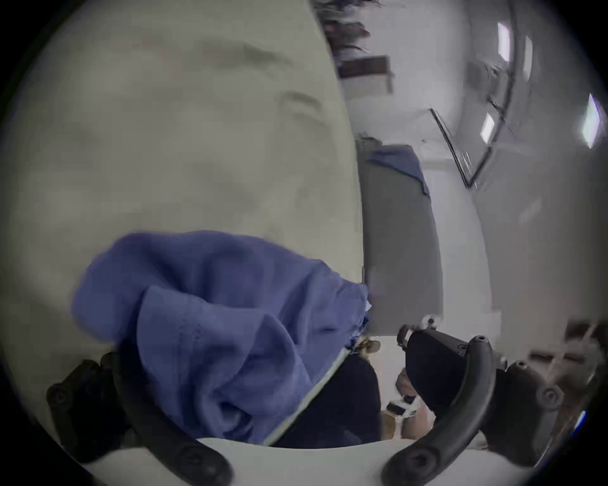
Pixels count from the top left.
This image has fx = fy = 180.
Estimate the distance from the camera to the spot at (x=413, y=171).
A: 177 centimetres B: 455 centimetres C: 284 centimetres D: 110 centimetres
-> D
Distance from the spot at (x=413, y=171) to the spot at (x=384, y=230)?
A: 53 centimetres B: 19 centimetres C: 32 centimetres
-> A
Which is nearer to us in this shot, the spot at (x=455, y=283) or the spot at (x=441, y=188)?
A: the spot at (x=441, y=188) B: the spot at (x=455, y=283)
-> B
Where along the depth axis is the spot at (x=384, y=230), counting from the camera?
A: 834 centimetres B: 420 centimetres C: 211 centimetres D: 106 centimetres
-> D
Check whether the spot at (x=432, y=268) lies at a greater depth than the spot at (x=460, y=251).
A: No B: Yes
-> A
